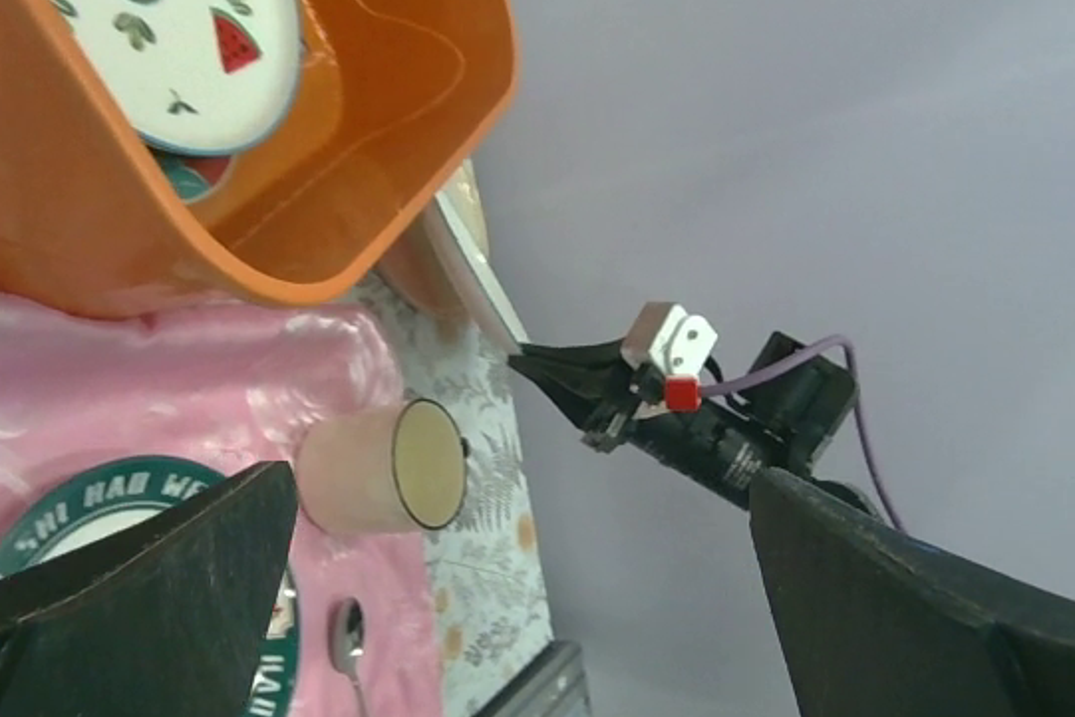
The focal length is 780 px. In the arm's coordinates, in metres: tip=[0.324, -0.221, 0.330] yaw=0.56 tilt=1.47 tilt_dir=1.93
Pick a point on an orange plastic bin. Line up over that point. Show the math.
Orange plastic bin: at (36, 191)
Going straight down, the gripper lands: left of the image
Offset right in the image ≈ -0.010 m (measured in the arm's xy plane; from this camera angle, the point appears right of the landing spot)
Offset up in the image ≈ 0.134 m
Image right, in the arm's axes = (cos(yaw), sin(yaw)) = (cos(0.56), sin(0.56)) = (0.847, 0.531)
Image up, in the arm's axes = (-sin(yaw), cos(yaw)) = (-0.531, 0.847)
Move = offset right · image right + offset up · image up = -0.010 · (0.847, 0.531) + 0.134 · (-0.531, 0.847) = (-0.080, 0.108) m
Target = tip + move = (0.324, -0.221) + (-0.080, 0.108) = (0.244, -0.113) m
Length of the move = √((-0.080)² + 0.108²) = 0.134 m
Lined up already (within 0.02 m)? 0.134 ≥ 0.02, so no
